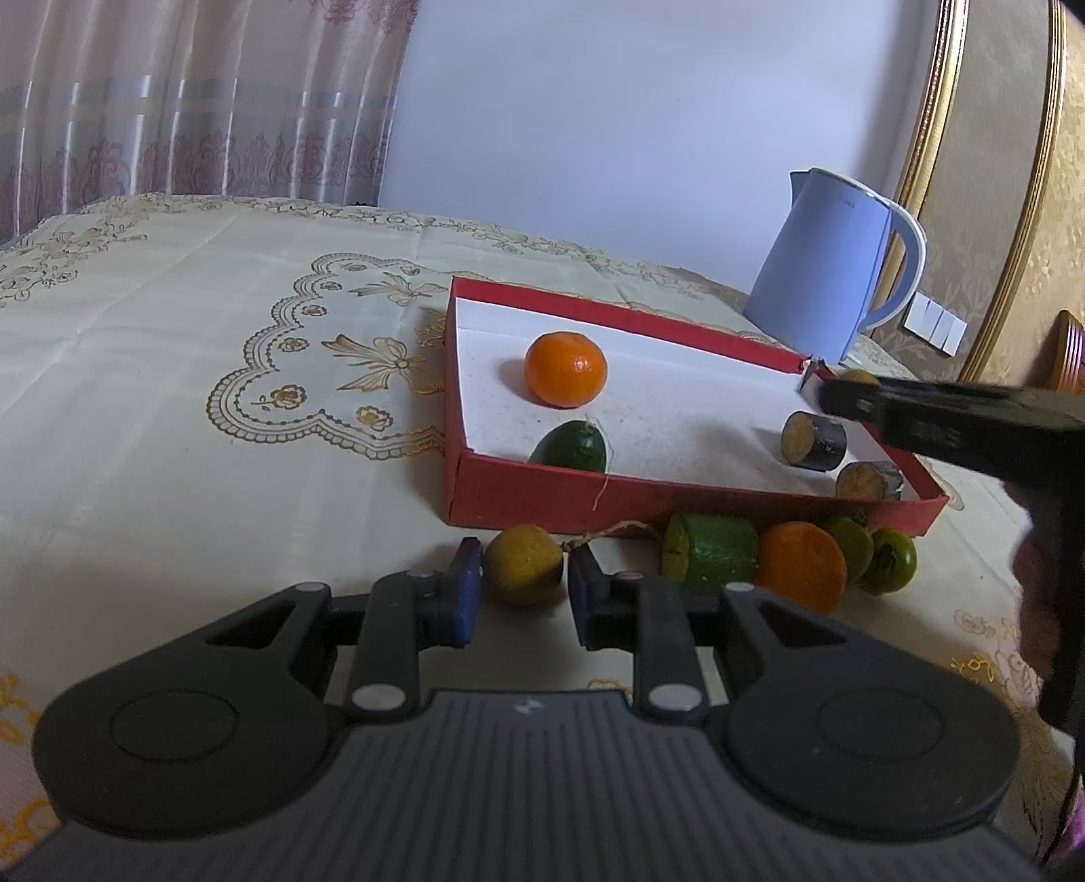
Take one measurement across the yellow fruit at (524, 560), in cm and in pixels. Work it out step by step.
Physical size ~ 2.5 cm
Edges: (523, 607), (525, 524)
Apparent size = sqrt((525 - 523)**2 + (607 - 524)**2) = 83 px
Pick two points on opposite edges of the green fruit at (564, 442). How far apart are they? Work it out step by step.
Physical size ~ 2.4 cm
Edges: (542, 439), (606, 448)
Apparent size = sqrt((606 - 542)**2 + (448 - 439)**2) = 65 px
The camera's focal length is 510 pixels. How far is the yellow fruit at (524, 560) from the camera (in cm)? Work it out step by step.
Depth = focal length * physical size / apparent size = 510 * 2.5 / 83 = 15.4 cm
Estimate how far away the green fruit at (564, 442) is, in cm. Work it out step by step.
Depth = focal length * physical size / apparent size = 510 * 2.4 / 65 = 18.8 cm
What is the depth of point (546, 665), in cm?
14.0
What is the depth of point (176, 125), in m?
0.616
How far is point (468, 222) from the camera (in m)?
0.607
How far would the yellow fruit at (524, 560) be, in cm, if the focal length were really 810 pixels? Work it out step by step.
Depth = focal length * physical size / apparent size = 810 * 2.5 / 83 = 24.4 cm
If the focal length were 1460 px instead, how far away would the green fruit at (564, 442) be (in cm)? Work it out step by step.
Depth = focal length * physical size / apparent size = 1460 * 2.4 / 65 = 53.9 cm
